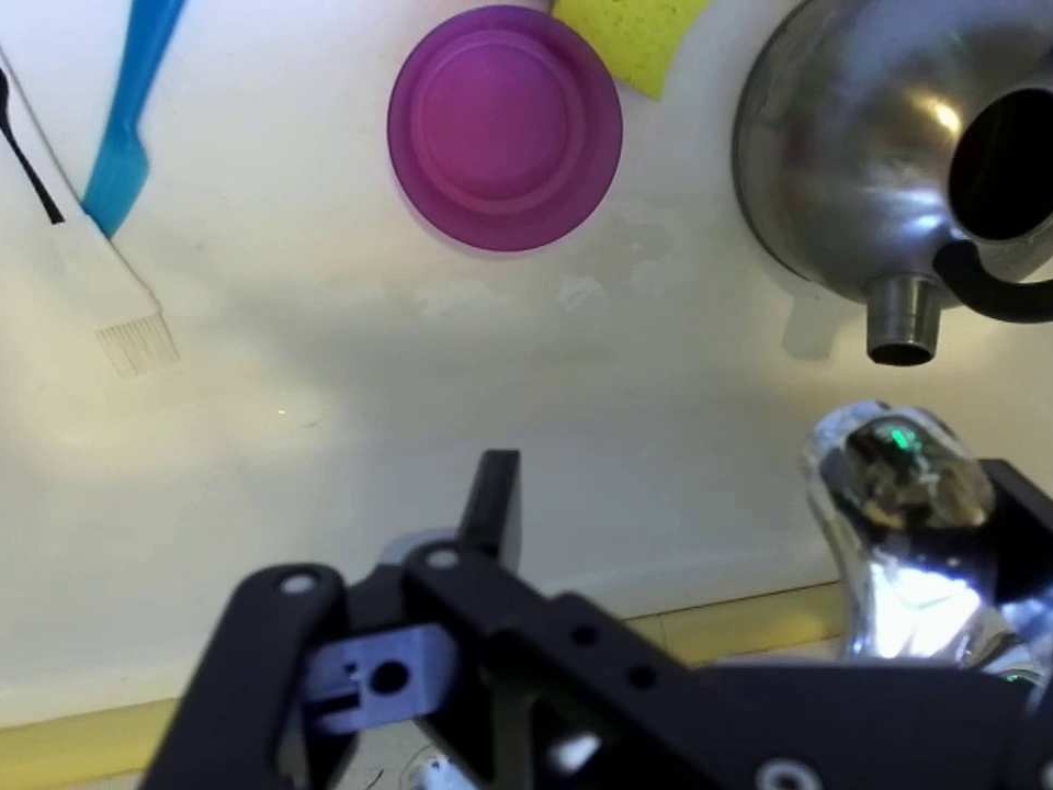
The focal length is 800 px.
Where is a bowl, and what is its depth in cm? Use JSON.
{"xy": [496, 125], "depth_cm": 44.0}
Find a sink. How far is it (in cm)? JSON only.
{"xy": [335, 494], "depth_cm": 48.1}
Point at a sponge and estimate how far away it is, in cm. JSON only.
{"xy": [637, 38], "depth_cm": 42.4}
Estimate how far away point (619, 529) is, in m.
0.456
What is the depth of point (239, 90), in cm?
40.9
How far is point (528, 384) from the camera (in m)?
0.513
